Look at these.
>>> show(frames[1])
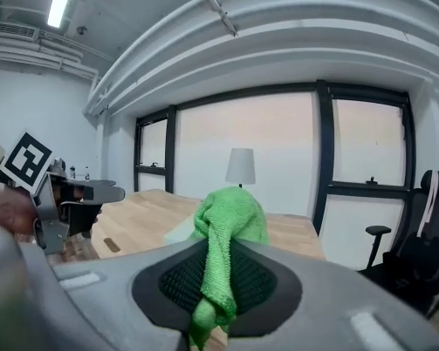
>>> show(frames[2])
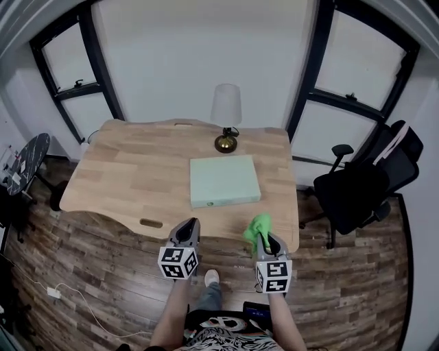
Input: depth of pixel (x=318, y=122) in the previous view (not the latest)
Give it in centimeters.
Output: 87 cm
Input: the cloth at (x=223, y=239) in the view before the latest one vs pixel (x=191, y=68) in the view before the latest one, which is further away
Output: pixel (x=191, y=68) in the view before the latest one
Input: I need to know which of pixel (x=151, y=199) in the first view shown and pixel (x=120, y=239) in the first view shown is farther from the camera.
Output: pixel (x=151, y=199) in the first view shown
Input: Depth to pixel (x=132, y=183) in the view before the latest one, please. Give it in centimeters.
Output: 207 cm
